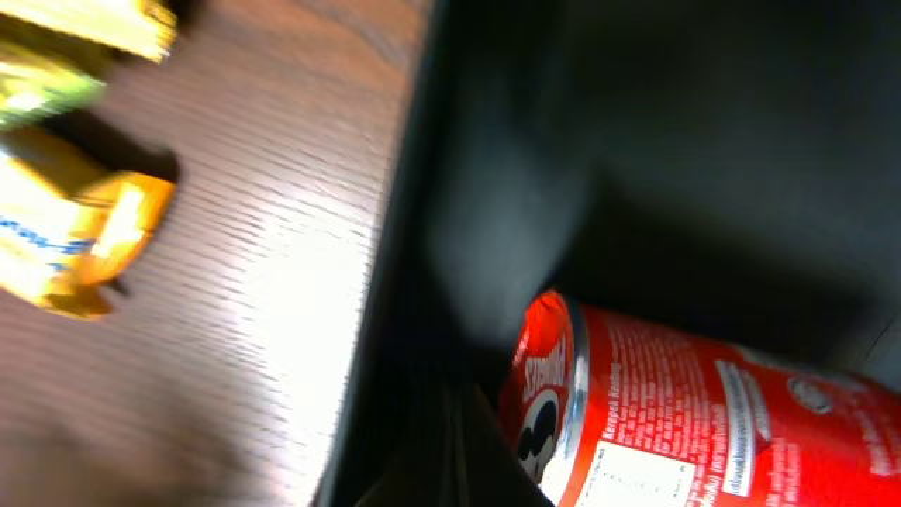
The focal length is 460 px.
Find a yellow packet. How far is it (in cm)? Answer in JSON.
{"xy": [82, 211], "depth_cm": 13.9}
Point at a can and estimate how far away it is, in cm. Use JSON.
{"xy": [662, 417], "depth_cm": 11.0}
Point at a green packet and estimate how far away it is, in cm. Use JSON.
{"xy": [54, 64], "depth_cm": 12.2}
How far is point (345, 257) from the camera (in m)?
0.167
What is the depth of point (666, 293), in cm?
16.4
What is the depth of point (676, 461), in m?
0.106
